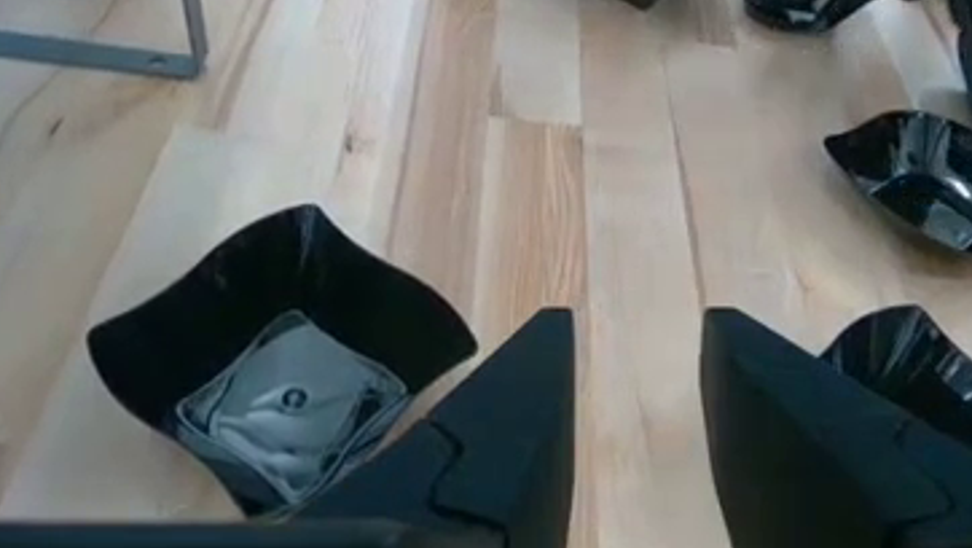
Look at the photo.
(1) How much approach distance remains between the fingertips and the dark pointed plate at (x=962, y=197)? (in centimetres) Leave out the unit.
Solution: 25.4
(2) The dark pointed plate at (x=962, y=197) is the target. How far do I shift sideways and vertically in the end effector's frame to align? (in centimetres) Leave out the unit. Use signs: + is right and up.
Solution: +16.0, -7.0
